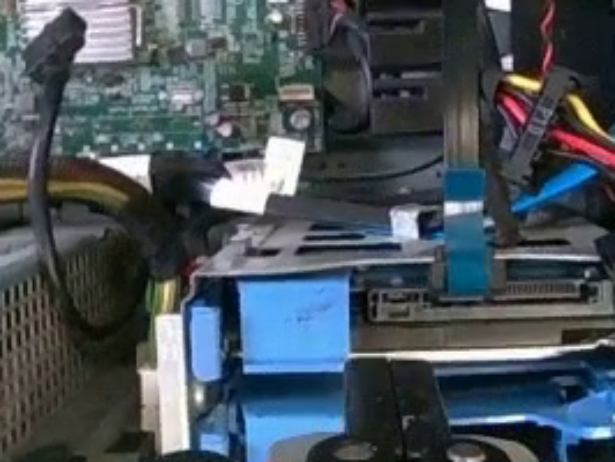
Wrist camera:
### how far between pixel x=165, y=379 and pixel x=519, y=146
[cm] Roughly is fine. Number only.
11

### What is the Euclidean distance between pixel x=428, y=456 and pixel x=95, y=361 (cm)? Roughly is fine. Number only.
24

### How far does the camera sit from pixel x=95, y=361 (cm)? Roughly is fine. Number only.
33

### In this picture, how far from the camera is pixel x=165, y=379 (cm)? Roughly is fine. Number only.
23

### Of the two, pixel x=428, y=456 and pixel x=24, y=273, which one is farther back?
pixel x=24, y=273

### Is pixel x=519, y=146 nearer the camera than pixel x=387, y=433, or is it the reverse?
pixel x=387, y=433

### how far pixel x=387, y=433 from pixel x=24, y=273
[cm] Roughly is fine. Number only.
18

